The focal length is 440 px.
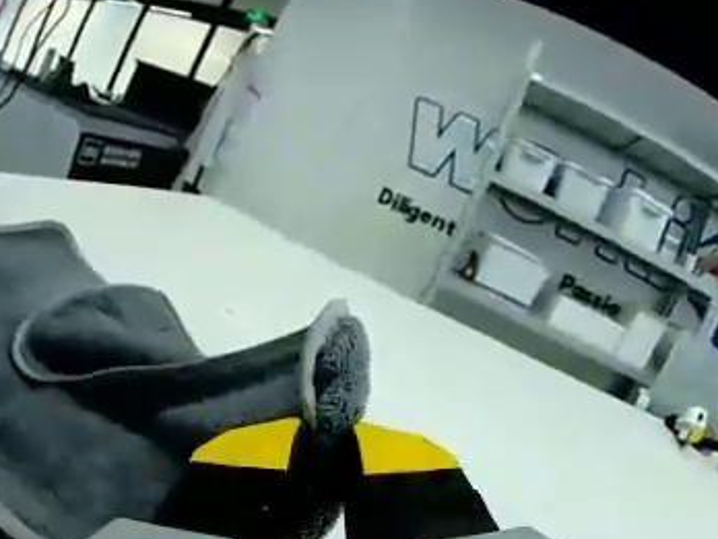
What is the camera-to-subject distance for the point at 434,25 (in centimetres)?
258.4

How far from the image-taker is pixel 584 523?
0.38 m

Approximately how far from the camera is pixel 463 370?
732mm

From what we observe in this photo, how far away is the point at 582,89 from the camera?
7.917ft

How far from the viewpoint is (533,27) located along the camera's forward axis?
244.5 cm

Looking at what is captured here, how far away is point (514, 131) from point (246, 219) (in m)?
2.06

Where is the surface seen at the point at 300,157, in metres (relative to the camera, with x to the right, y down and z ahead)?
(-0.387, -0.741, 2.825)

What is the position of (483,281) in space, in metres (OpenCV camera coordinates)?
(0.681, 0.076, 2.319)

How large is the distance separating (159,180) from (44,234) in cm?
240.0

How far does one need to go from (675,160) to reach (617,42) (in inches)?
41.07

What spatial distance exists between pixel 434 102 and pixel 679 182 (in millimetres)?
1731

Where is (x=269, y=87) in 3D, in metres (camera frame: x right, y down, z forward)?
(-0.603, -1.241, 2.762)

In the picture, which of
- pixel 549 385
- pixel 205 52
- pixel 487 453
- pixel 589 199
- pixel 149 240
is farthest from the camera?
pixel 205 52

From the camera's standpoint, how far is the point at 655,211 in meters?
1.85

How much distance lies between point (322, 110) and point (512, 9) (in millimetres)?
1516

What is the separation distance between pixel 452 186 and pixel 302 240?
1.05 meters

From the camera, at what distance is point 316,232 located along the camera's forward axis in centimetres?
288.6

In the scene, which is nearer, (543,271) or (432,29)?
(543,271)

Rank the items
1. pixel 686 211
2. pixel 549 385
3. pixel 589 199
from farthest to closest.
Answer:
1. pixel 686 211
2. pixel 589 199
3. pixel 549 385

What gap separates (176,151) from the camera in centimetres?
257.5

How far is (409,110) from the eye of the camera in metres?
2.69

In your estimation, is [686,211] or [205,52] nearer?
[686,211]

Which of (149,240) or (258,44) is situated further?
(258,44)
